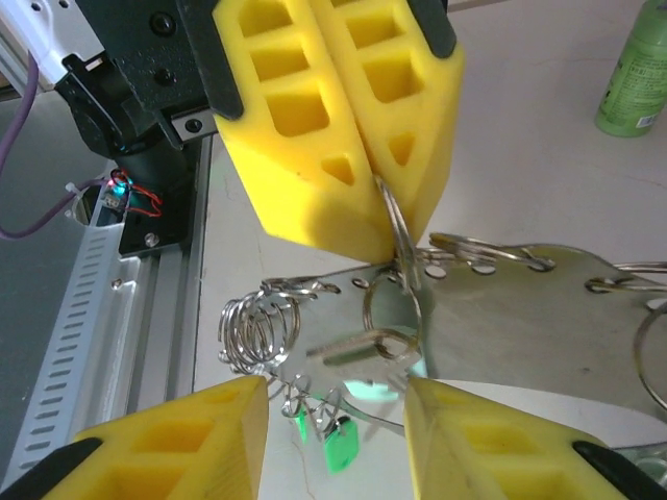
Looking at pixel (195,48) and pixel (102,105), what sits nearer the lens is pixel (195,48).
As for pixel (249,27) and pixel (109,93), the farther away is pixel (109,93).
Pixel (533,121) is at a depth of 426 mm.
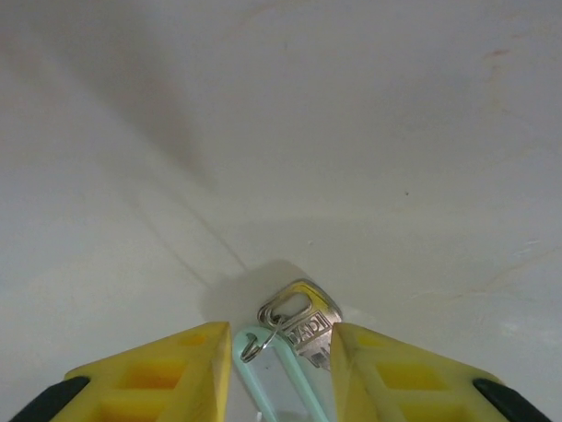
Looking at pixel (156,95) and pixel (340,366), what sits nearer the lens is pixel (340,366).
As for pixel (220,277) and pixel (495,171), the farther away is pixel (220,277).
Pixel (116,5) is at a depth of 109 mm.
